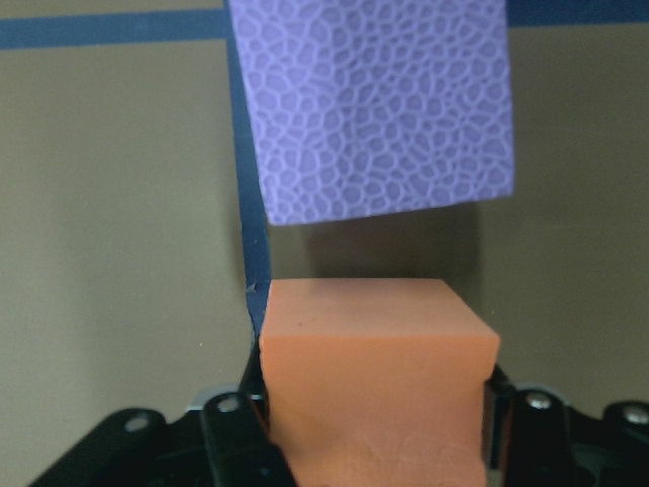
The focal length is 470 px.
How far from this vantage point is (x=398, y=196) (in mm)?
110

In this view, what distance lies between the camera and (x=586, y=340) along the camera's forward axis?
186mm

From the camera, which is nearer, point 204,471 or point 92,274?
point 204,471

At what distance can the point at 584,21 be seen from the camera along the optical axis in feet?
0.520

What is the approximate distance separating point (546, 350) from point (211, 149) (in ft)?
0.490

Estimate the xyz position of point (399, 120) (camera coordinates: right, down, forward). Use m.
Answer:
(0.015, -0.027, 0.106)

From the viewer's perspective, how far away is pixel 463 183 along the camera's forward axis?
0.358 feet

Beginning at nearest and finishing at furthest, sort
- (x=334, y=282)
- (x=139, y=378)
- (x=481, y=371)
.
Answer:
1. (x=481, y=371)
2. (x=334, y=282)
3. (x=139, y=378)

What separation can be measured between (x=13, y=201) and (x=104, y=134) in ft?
0.144

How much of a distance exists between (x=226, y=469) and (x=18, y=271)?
0.145 m

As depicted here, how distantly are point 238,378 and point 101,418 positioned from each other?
0.060m

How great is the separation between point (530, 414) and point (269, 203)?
7.4 cm

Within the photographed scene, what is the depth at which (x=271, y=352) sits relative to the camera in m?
0.118

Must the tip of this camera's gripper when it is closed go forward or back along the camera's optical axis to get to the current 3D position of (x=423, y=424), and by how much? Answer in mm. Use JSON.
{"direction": "back", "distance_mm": 38}

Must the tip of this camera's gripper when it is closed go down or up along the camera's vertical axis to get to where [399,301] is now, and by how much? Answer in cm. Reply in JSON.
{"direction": "up", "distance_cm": 2.1}

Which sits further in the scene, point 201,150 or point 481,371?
point 201,150

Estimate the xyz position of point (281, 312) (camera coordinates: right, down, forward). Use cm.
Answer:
(-1.4, 2.0, 13.2)

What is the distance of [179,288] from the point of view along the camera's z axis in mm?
182

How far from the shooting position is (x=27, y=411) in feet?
0.639

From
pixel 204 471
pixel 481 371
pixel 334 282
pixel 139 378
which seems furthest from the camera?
pixel 139 378

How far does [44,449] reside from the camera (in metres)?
0.199

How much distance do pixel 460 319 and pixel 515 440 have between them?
4.1cm

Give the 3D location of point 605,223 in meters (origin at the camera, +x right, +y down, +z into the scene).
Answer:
(0.101, -0.007, 0.175)

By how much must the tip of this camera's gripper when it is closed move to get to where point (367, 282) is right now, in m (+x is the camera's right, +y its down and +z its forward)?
(0.001, -0.025, 0.005)

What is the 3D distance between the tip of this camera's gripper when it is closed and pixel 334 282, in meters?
0.027

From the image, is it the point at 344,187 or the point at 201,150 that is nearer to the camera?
the point at 344,187

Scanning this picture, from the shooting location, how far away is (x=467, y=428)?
121 mm
